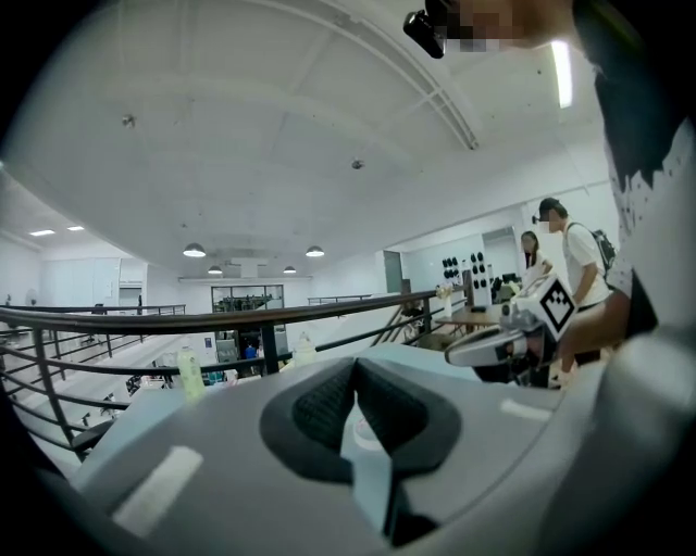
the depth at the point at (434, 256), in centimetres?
506.3 centimetres

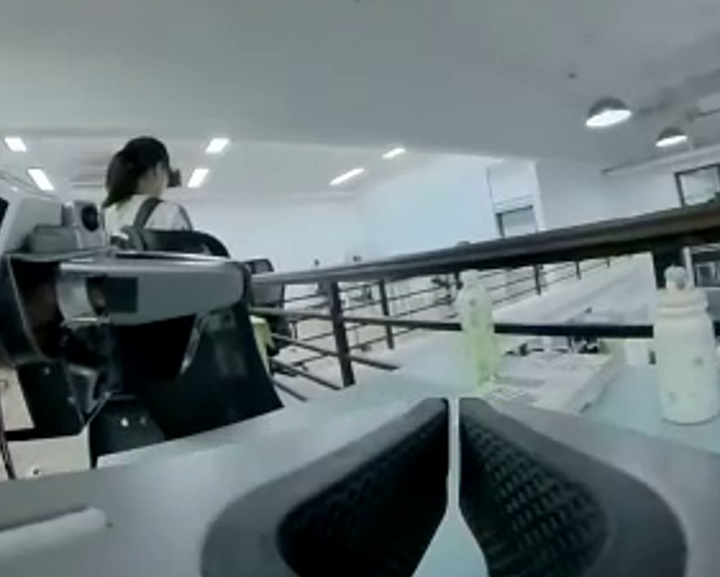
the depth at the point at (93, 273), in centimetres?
20.1 centimetres

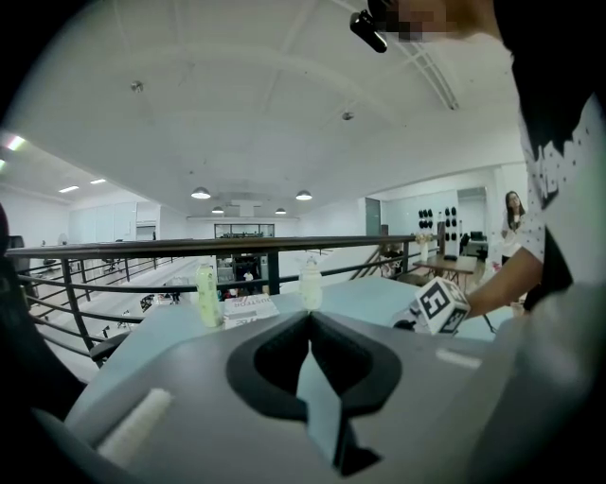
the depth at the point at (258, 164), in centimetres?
451.5 centimetres

